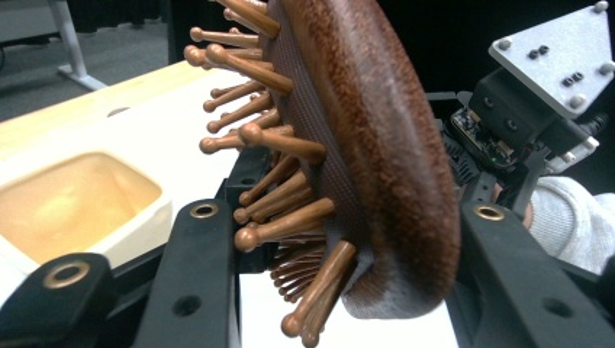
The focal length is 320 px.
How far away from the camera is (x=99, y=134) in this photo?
38.3 cm

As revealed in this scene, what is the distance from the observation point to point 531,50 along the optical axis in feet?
0.559

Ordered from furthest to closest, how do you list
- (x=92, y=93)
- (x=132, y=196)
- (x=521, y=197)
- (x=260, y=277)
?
(x=92, y=93)
(x=260, y=277)
(x=132, y=196)
(x=521, y=197)

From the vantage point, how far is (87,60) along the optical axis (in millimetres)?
1772

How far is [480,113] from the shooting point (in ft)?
0.654

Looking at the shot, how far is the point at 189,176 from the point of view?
1.177 feet

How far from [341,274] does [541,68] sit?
0.170 meters

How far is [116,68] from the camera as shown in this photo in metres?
1.760

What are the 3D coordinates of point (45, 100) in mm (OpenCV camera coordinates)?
(-1192, -335, 1421)

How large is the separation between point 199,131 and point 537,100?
37.2cm

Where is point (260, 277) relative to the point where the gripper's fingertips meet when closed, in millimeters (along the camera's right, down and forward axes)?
(-52, 91, 171)

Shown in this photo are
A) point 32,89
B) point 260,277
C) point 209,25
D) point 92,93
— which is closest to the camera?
point 260,277

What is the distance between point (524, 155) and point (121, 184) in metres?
0.271

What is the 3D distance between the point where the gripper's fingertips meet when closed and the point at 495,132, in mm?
140

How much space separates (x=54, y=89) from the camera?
149.3cm

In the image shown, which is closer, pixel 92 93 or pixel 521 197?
pixel 521 197

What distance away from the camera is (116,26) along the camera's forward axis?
2.145m

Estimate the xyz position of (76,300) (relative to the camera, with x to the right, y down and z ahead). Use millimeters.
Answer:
(-40, 22, 54)

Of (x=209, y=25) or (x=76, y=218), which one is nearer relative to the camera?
(x=76, y=218)

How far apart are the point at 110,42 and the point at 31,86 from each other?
0.665 m

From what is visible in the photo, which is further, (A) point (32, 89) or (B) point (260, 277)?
(A) point (32, 89)

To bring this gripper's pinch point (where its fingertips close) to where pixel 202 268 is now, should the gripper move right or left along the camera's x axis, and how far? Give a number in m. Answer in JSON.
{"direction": "left", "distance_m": 0.030}

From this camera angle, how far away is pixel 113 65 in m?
1.773

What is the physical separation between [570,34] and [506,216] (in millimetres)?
164

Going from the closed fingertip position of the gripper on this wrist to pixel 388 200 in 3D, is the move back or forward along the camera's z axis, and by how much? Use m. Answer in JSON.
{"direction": "back", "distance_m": 0.057}

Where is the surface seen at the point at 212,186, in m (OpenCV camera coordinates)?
(-0.107, 0.014, 0.354)
